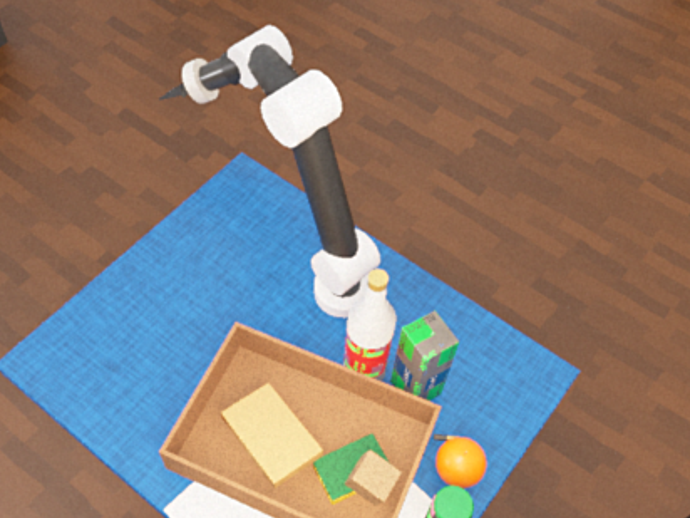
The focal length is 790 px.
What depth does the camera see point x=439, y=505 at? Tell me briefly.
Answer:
Depth: 113 cm.
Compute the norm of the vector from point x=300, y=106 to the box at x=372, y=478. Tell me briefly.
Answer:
Somewhere around 58 cm.
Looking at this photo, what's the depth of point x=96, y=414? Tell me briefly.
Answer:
Close to 134 cm.
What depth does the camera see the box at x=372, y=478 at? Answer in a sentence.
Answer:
I'd estimate 122 cm.
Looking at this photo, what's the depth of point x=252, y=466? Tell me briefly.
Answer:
129 cm, roughly.
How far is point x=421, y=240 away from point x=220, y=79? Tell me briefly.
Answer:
Roughly 105 cm in a straight line.
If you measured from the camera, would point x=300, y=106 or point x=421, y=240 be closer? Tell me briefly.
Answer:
Point x=300, y=106, I think.
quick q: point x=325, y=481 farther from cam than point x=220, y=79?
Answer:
No
